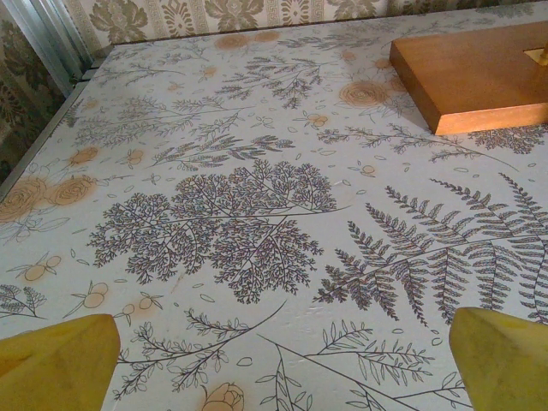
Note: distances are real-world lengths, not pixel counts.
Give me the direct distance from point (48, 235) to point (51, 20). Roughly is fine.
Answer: approx. 0.31 m
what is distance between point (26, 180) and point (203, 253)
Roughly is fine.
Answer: approx. 0.17 m
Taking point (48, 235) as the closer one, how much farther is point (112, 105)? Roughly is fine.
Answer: approx. 0.10 m
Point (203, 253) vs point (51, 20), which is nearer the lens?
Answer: point (203, 253)
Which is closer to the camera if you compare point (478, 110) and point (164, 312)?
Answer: point (164, 312)
